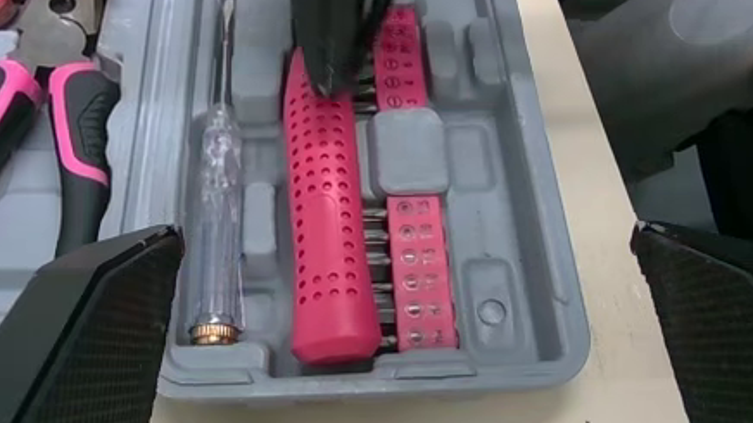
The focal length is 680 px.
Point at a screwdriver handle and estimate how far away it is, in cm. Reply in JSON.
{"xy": [337, 330], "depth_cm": 17.6}
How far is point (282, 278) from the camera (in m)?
0.191
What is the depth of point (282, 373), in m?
0.176
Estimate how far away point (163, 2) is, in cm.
23.8
